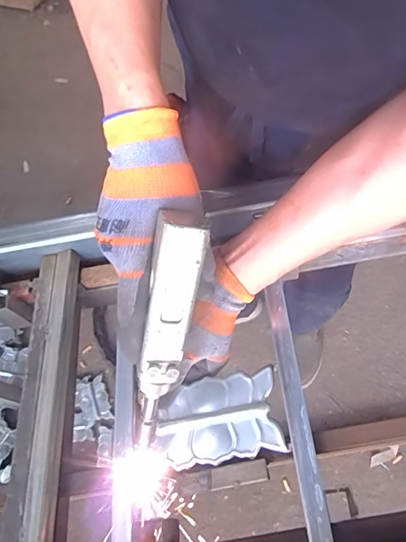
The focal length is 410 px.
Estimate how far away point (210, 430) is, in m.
0.391
